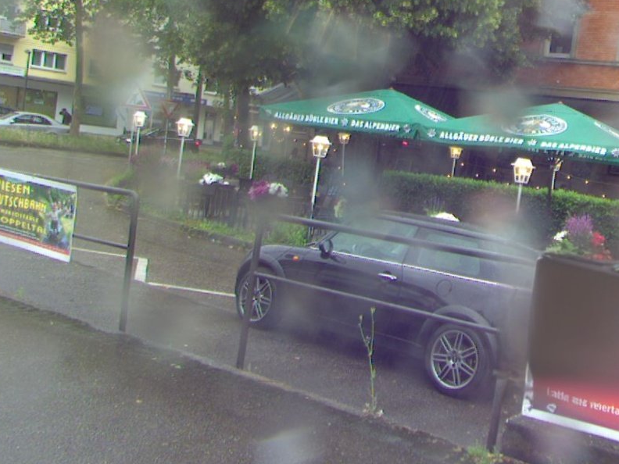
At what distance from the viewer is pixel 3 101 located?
5790cm

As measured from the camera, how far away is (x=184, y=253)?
13.6 metres

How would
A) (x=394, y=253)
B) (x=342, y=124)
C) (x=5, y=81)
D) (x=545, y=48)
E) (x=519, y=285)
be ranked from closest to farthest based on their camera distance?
1. (x=519, y=285)
2. (x=394, y=253)
3. (x=342, y=124)
4. (x=545, y=48)
5. (x=5, y=81)

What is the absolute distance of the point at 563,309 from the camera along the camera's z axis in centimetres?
696

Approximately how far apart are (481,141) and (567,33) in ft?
46.5

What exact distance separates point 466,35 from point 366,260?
13.5m

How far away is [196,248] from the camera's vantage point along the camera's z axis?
14607 mm

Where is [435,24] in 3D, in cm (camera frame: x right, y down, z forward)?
(321, -509, 1918)

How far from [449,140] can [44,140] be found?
27.7 metres

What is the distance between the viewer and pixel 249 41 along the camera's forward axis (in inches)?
850

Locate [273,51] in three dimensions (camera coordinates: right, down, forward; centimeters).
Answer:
(-94, -469, 2113)

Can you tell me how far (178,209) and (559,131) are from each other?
8.41 meters

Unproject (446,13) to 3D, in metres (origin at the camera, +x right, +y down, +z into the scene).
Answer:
(3.46, -5.33, 19.01)

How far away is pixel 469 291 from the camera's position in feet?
21.3

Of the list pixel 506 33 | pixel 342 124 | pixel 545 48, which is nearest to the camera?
pixel 342 124

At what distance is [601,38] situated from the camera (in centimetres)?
2436

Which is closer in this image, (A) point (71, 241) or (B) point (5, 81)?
(A) point (71, 241)

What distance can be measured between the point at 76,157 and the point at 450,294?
1145 inches

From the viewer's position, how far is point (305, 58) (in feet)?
63.5

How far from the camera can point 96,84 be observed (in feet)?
201

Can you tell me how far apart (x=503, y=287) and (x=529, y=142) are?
7091mm

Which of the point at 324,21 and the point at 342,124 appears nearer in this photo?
the point at 342,124

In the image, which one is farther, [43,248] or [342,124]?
[342,124]
